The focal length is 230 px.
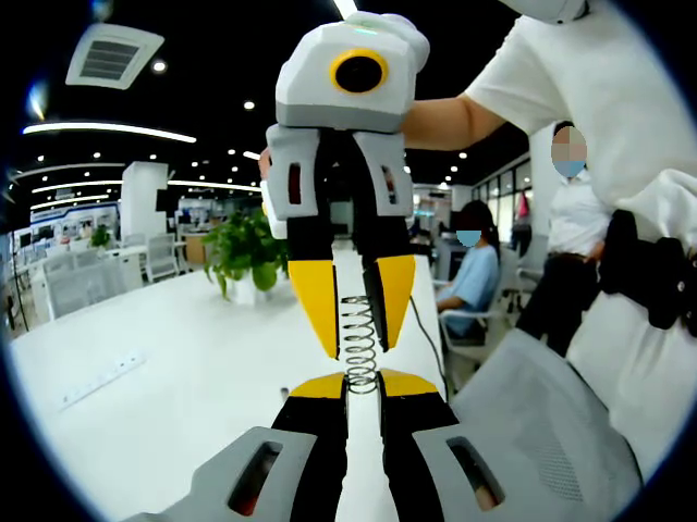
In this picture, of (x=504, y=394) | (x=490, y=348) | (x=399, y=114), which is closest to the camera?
(x=399, y=114)

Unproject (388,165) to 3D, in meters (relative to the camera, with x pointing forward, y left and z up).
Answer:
(0.125, -0.018, 0.058)

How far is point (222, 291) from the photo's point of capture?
0.65 metres

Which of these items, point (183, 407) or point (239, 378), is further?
point (239, 378)

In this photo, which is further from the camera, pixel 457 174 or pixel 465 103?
pixel 457 174

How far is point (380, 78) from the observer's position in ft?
0.28

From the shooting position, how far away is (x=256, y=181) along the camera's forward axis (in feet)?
17.22

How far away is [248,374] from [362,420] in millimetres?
218

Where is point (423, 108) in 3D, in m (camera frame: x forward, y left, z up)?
(0.227, -0.079, 0.193)

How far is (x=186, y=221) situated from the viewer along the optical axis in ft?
15.39

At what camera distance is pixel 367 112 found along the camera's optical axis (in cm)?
10.8

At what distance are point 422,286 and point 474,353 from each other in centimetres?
63.6

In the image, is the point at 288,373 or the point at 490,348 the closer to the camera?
the point at 288,373

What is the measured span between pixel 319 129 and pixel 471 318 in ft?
3.91

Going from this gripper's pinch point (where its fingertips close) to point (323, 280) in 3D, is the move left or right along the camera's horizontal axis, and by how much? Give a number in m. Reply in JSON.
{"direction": "left", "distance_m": 0.019}

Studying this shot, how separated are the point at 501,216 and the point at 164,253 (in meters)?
6.18

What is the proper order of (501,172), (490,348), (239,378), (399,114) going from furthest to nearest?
(501,172), (490,348), (239,378), (399,114)

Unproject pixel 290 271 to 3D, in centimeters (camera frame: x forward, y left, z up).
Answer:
(10.0, 3.0, -0.3)

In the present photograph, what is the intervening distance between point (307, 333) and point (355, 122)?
0.49m

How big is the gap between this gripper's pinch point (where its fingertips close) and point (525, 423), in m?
0.22

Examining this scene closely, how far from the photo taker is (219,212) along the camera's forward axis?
5.20 meters

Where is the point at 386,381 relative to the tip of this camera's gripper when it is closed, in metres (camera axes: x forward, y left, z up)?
(-0.024, -0.009, 0.008)

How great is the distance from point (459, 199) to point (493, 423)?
6165 millimetres

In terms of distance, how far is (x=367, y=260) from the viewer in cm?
12.0

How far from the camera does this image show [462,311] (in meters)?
1.06

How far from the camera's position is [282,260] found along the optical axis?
70.0 centimetres

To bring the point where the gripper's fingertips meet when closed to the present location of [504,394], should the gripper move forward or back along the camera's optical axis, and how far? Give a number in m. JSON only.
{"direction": "forward", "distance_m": 0.097}
